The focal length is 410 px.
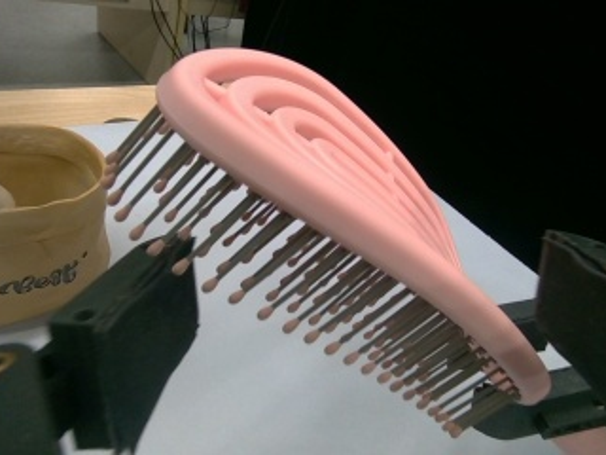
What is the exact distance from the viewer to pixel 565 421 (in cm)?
12.4

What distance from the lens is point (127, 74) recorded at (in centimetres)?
166.4

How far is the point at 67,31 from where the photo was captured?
177.2 cm

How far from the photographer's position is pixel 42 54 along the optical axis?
1.578 metres

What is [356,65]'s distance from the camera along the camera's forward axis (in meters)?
1.269

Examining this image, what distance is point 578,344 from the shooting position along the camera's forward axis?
0.264ft

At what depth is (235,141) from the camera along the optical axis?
6.4cm

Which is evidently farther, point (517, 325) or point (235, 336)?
point (235, 336)

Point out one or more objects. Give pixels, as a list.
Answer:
- brush [330, 236]

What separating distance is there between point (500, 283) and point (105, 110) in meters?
0.415

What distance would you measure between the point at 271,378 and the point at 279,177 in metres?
0.199

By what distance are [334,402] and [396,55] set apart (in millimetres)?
1089

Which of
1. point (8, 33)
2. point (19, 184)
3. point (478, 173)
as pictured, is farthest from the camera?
point (8, 33)

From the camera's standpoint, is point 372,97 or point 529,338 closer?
point 529,338

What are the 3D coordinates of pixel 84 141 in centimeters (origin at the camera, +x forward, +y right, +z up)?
(21.9, -11.4, 4.5)

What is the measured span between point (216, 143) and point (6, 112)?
0.397m

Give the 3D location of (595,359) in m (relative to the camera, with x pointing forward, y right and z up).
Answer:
(0.076, 0.056, -0.025)

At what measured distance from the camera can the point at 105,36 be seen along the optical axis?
6.003 feet
